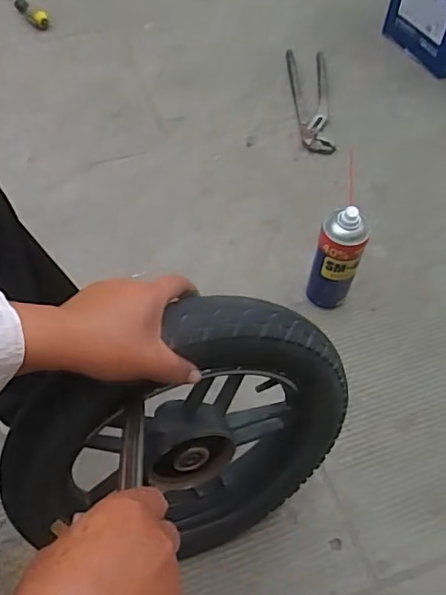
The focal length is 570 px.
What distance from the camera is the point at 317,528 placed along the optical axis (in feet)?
2.301

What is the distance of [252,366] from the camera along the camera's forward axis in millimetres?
508

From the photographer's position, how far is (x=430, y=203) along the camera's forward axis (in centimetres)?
102.9

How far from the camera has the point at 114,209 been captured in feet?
3.335

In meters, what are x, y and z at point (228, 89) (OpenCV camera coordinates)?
(0.011, -0.435, 1.223)

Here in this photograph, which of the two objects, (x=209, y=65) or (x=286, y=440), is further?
(x=209, y=65)

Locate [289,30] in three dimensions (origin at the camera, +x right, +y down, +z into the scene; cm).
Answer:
(14.6, -58.2, 128.8)

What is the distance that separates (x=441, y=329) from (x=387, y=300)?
0.300 feet

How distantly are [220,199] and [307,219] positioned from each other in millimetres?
157

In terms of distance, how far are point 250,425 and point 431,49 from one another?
39.10 inches

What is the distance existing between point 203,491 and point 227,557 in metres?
0.091

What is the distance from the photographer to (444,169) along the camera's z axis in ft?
3.547

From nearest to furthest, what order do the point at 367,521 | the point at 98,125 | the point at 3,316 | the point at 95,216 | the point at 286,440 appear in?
the point at 3,316 → the point at 286,440 → the point at 367,521 → the point at 95,216 → the point at 98,125

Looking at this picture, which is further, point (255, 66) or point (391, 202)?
point (255, 66)

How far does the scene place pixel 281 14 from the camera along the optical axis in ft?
4.369

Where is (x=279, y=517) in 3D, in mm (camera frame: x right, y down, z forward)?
(71, 276, 707)

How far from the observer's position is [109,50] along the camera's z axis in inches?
48.72

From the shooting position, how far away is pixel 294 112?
116.0 cm

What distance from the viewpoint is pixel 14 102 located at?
1.165m

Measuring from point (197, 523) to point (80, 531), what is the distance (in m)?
0.410

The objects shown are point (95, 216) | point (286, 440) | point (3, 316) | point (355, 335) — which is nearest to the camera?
point (3, 316)

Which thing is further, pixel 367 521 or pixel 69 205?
pixel 69 205

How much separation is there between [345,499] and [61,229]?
634 mm
